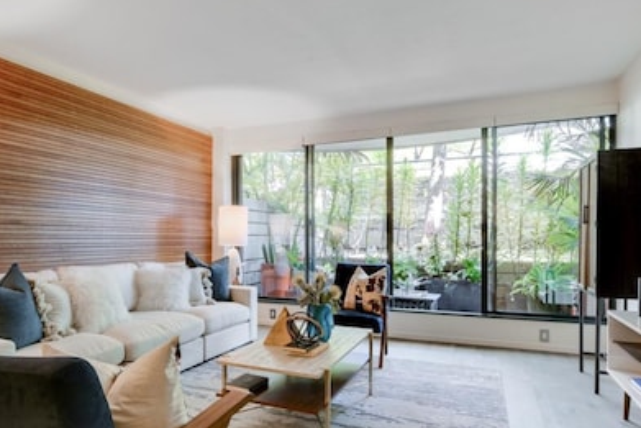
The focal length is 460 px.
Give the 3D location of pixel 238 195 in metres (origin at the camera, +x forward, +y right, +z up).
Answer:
(5.85, -1.07, 0.22)

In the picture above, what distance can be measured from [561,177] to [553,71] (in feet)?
3.51

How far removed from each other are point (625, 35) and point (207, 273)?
3750mm

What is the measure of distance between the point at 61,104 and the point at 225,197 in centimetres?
243

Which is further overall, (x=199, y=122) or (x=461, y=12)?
(x=199, y=122)

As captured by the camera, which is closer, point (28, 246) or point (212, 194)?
point (28, 246)

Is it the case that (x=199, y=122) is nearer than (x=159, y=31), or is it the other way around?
(x=159, y=31)

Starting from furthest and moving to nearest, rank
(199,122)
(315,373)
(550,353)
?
1. (199,122)
2. (550,353)
3. (315,373)

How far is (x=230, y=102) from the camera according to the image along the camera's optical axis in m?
4.74

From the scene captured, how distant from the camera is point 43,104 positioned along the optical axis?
3422mm

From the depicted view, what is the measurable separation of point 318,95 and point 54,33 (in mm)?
2410

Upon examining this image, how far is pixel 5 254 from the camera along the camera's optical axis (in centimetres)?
308

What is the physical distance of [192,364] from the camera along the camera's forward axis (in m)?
3.65

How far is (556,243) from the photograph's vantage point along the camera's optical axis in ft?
15.5

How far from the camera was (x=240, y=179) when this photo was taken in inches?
231

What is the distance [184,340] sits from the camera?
3.49 meters

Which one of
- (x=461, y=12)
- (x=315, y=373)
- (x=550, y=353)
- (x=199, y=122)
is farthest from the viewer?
(x=199, y=122)

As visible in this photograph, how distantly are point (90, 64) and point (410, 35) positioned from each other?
2455mm

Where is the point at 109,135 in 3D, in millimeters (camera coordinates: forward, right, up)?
(4062, -1934, 715)

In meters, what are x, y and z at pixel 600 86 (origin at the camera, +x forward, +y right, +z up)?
(4.58, 2.45, 1.12)

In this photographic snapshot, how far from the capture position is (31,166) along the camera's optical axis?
10.9 ft

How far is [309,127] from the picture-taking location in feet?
18.2

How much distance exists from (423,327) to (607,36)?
292 centimetres
